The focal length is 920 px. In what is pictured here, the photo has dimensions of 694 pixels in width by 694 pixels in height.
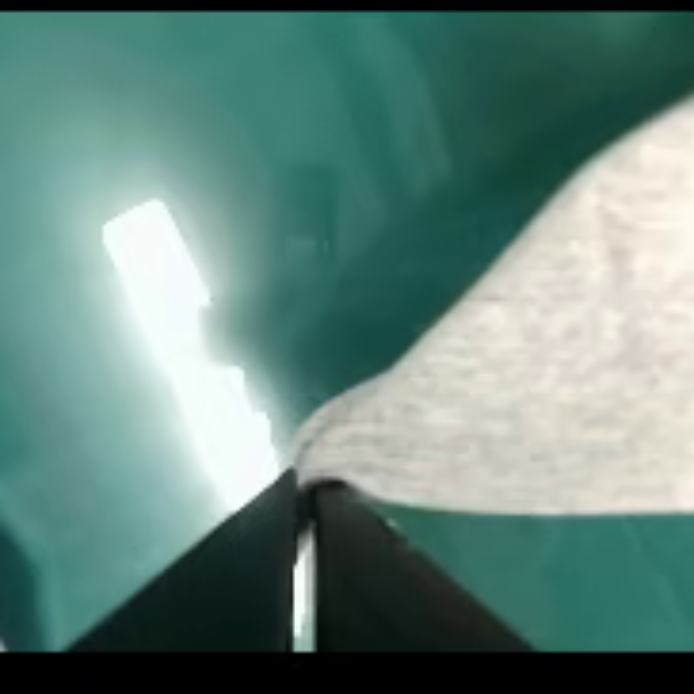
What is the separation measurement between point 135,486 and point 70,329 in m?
0.061

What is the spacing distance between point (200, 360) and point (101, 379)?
37 millimetres

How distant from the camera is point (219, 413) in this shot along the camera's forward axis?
32.5 centimetres

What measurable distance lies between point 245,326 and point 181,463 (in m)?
0.056

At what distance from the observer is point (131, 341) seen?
322mm

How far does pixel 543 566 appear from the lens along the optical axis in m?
0.339

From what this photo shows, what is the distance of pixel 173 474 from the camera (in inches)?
12.96

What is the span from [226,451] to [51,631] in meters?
0.096

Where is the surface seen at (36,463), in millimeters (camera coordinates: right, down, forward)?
(-112, 42, 328)

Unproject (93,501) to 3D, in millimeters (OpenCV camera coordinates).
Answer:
(-92, 56, 331)

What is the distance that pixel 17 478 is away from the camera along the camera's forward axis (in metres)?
0.329

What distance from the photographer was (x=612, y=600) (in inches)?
13.38

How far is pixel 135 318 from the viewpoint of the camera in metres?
0.321

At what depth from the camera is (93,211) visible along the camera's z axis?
12.38 inches

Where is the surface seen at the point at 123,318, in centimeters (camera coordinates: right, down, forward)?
(-7.9, -1.0, 32.1)

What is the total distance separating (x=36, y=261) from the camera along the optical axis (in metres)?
0.317

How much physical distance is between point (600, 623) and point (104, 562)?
184 mm
